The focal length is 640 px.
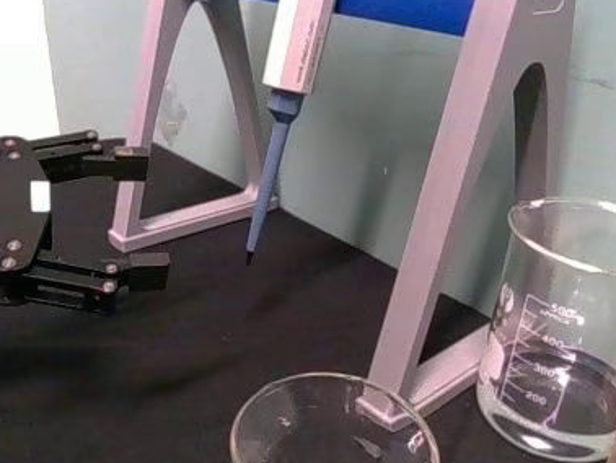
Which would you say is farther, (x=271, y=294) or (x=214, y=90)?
(x=214, y=90)

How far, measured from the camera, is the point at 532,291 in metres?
0.312

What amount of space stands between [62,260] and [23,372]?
0.135m

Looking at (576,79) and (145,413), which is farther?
(576,79)

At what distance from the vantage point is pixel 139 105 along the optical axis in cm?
49.8

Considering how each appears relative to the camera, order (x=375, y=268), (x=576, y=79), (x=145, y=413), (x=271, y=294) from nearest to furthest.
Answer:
(x=145, y=413)
(x=576, y=79)
(x=271, y=294)
(x=375, y=268)

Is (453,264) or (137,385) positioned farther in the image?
(453,264)

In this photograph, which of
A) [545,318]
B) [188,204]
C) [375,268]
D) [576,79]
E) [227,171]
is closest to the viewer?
[545,318]

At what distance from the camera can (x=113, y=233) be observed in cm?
52.7

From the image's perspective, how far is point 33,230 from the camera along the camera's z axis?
280mm

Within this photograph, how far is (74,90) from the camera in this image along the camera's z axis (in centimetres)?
94.6

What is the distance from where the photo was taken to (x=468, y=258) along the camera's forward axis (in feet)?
1.544

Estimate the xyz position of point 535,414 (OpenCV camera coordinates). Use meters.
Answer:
(0.118, 0.095, 0.330)

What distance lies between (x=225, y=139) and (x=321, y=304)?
275 millimetres

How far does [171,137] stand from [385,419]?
0.644 metres

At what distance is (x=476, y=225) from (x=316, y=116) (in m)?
0.177

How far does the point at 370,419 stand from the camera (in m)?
0.159

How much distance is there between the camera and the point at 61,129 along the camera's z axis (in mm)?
1033

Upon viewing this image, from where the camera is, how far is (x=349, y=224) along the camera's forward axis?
559 millimetres

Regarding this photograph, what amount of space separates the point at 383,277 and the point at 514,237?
198 millimetres

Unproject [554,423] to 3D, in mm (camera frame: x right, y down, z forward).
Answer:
(127, 99, 327)

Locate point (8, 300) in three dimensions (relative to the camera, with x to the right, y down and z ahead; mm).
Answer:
(-131, 30, 277)

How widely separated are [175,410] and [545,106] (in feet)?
0.840
